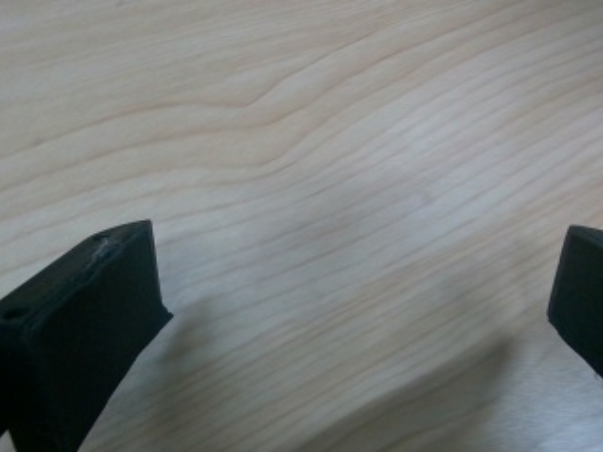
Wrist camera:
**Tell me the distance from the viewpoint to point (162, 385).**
It's roughly 0.099 m from the lens.

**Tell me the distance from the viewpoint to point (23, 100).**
It's roughly 0.138 m from the lens.

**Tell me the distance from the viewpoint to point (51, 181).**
It's roughly 0.124 m from the lens.

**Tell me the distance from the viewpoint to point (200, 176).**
It's roughly 0.125 m from the lens.

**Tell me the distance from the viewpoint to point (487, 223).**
It's roughly 0.118 m from the lens.

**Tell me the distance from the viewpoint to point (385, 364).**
It's roughly 0.101 m from the lens.

